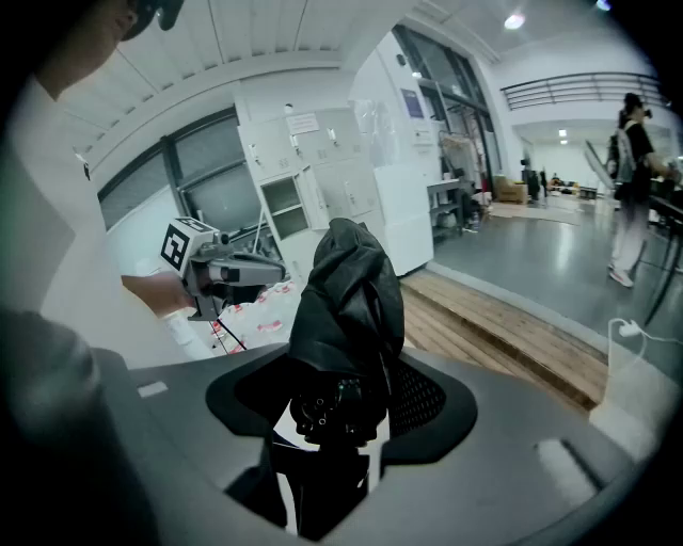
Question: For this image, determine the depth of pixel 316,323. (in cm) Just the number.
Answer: 8.9

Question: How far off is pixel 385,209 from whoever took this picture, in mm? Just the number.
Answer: 1271

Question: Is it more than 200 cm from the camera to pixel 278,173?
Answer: Nope.

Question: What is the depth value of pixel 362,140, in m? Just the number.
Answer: 1.046

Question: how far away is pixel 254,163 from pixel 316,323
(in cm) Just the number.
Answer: 129.8

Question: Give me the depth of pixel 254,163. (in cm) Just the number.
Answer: 93.8

